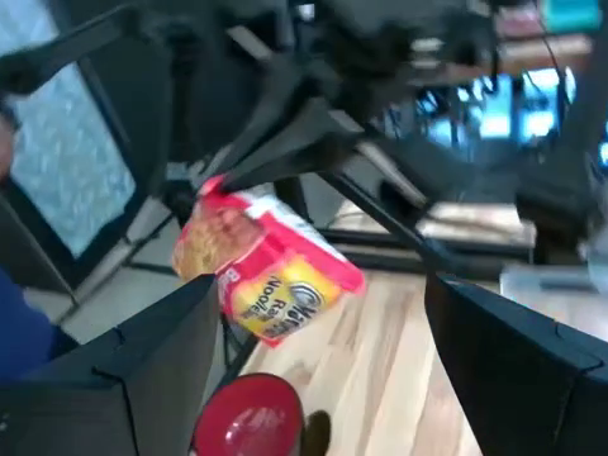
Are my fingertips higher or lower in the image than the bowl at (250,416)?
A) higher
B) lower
A)
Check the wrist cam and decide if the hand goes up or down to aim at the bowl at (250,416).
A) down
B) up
A)
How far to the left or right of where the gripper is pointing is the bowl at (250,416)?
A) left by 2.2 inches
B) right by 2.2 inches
A)
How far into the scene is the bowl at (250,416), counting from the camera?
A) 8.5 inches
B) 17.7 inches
B)
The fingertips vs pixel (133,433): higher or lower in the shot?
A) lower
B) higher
B)
